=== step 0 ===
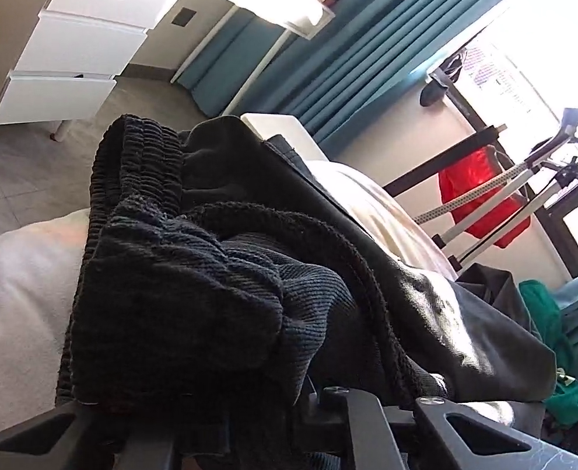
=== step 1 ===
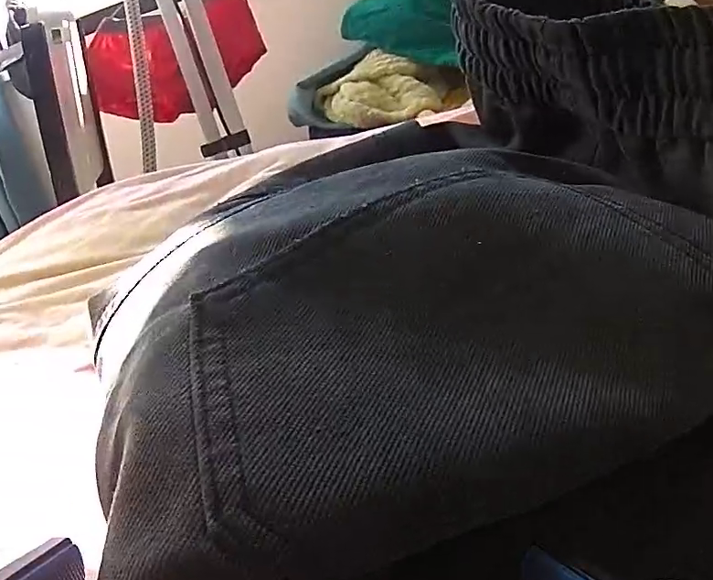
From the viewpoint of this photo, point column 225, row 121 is 1.22 m away.
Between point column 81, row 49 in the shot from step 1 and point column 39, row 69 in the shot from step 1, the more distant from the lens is point column 81, row 49 in the shot from step 1.
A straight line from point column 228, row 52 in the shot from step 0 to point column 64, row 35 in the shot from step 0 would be 1.13 m long.
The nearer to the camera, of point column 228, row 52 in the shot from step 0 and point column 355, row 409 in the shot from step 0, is point column 355, row 409 in the shot from step 0.
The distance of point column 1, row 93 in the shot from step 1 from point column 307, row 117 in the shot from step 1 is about 0.86 m.
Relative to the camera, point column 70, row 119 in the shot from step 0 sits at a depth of 1.13 m.
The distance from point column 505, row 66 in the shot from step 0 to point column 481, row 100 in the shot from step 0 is 0.21 m.
